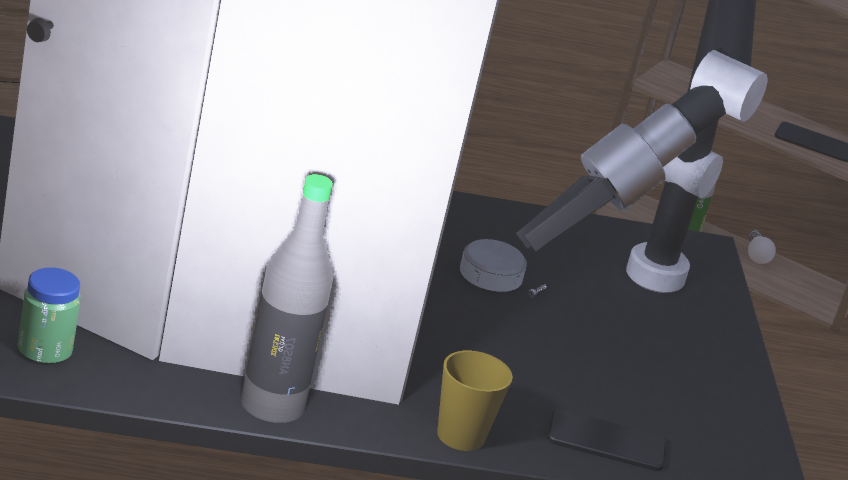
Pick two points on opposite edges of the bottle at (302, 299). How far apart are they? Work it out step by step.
True size: about 7.4 cm
Edges: (262, 291), (327, 304)
Size in the image = sqrt((327 - 262)^2 + (304 - 291)^2) = 66 px
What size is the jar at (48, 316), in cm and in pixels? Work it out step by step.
True size: about 11.0 cm
Edges: (42, 363), (56, 268)
Size in the image = sqrt((56 - 42)^2 + (363 - 268)^2) = 96 px
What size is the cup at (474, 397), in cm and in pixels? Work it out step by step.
True size: about 11.4 cm
Edges: (470, 450), (479, 352)
Size in the image = sqrt((479 - 470)^2 + (450 - 352)^2) = 98 px
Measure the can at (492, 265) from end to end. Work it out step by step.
True size: about 8.4 cm
Edges: (462, 258), (524, 273)
Size in the image = sqrt((524 - 462)^2 + (273 - 258)^2) = 64 px
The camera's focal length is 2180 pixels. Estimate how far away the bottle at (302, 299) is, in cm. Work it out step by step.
Distance = focal length * true size / size in the image = 2180 * 7.4 / 66 = 244.4 cm
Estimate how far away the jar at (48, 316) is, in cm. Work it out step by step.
Distance = focal length * true size / size in the image = 2180 * 11.0 / 96 = 249.8 cm
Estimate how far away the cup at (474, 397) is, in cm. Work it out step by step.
Distance = focal length * true size / size in the image = 2180 * 11.4 / 98 = 253.6 cm
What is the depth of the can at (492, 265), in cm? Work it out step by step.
Distance = focal length * true size / size in the image = 2180 * 8.4 / 64 = 286.1 cm
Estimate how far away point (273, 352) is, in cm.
246.3
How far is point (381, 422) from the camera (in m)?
2.553
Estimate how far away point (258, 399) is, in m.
2.499
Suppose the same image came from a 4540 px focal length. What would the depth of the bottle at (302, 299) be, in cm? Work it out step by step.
Distance = focal length * true size / size in the image = 4540 * 7.4 / 66 = 509.0 cm
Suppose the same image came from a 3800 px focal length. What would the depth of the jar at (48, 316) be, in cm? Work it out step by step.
Distance = focal length * true size / size in the image = 3800 * 11.0 / 96 = 435.4 cm
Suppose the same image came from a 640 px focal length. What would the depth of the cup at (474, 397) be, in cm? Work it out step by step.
Distance = focal length * true size / size in the image = 640 * 11.4 / 98 = 74.4 cm
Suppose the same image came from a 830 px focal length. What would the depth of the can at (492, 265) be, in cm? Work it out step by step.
Distance = focal length * true size / size in the image = 830 * 8.4 / 64 = 108.9 cm
